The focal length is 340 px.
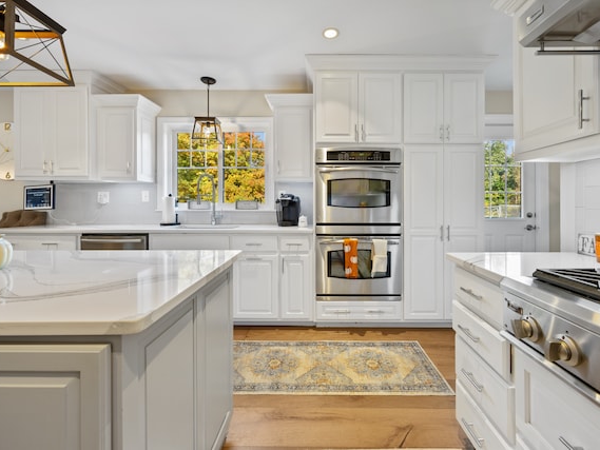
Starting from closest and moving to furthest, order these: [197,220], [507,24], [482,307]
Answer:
[482,307], [507,24], [197,220]

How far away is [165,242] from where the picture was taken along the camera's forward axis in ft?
10.6

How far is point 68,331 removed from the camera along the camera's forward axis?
716 millimetres

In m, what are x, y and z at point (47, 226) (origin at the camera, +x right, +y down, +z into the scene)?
(-2.87, 0.01, 3.90)

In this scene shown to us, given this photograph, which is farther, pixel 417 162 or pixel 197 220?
pixel 197 220

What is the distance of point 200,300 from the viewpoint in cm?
126

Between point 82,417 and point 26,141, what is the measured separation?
12.6ft

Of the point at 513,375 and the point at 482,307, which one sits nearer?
the point at 513,375

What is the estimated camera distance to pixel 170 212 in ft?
12.3

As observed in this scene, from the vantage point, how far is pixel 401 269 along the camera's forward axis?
10.5 feet

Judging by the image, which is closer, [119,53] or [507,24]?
[507,24]

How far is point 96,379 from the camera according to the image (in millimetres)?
716

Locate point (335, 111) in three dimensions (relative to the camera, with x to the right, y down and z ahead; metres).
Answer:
(0.34, -1.08, 3.19)

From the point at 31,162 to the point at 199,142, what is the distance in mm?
1689

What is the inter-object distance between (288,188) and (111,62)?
213 cm

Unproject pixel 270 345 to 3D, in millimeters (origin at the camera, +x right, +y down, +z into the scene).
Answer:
(-247, 1010, 2844)

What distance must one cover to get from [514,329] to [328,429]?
1164 mm

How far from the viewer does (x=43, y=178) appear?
3529mm

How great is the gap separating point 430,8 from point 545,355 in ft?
8.17

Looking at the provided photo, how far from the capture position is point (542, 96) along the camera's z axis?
4.79 ft

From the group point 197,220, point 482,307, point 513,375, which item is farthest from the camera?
point 197,220

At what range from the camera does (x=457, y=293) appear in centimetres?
166

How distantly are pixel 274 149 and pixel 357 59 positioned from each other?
1.16 meters
